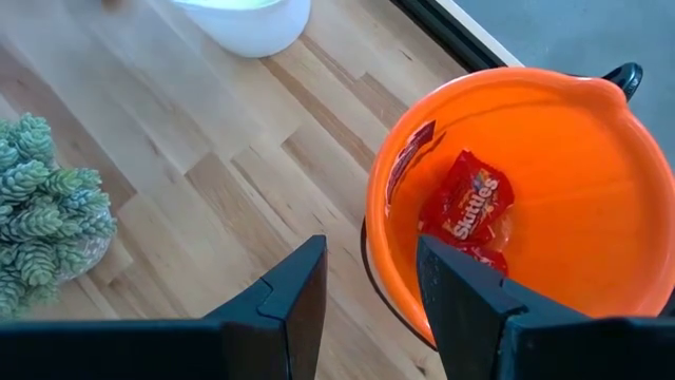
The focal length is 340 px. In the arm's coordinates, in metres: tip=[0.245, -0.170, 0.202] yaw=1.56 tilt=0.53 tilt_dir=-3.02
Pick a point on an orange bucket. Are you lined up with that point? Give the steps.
Orange bucket: at (548, 138)
Going straight down, the gripper lands at: (375, 247)
Error right in the picture ≈ 0.118 m
Error up in the picture ≈ 0.071 m
Picture right, in the arm's axes = (cos(yaw), sin(yaw)) = (cos(1.56), sin(1.56)) = (0.011, 1.000)
Picture up, in the arm's axes = (-sin(yaw), cos(yaw)) = (-1.000, 0.011)
Move = error right * picture right + error up * picture up = 0.118 * (0.011, 1.000) + 0.071 * (-1.000, 0.011) = (-0.070, 0.119) m
Goal = tip + move = (0.245, -0.170) + (-0.070, 0.119) = (0.175, -0.051) m
Distance to move = sqrt((-0.070)^2 + 0.119^2) = 0.138 m
Lined up (within 0.02 m)? 0.138 >= 0.02, so no
